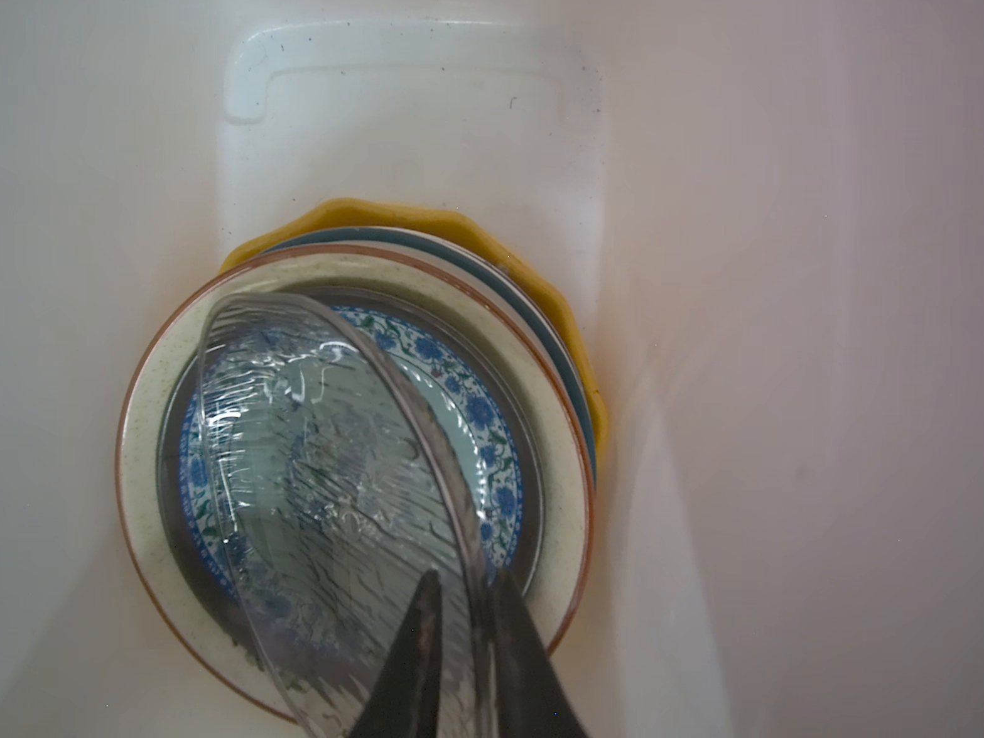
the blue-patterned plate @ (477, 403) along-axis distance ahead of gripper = 2.8 inches
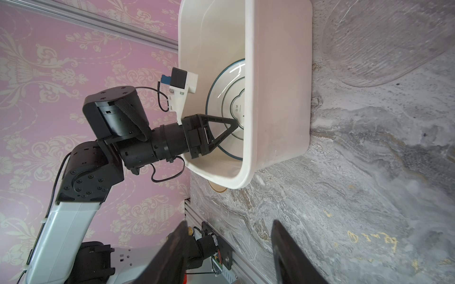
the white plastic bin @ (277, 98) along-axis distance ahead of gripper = 6.2 inches
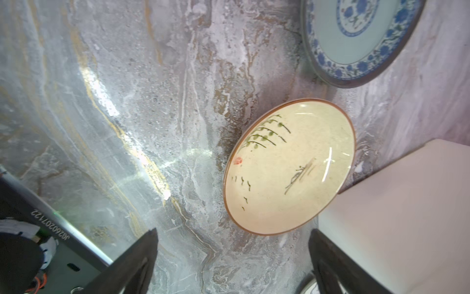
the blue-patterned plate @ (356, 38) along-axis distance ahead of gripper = 6.0 inches
